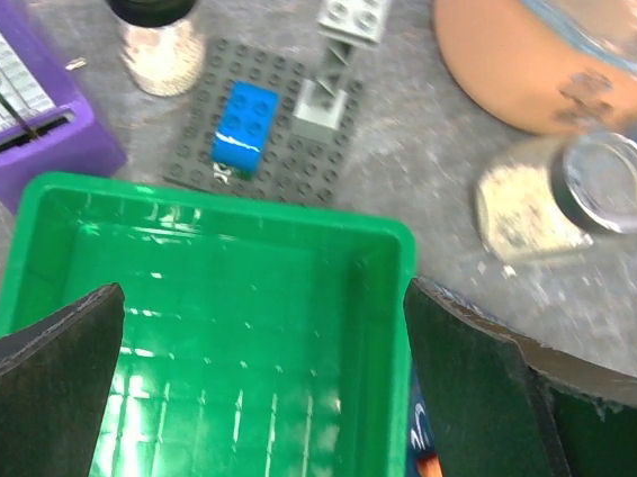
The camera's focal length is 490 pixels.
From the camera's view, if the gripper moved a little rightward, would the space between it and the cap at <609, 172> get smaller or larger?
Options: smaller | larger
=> smaller
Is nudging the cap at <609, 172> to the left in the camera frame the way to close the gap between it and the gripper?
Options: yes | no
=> yes
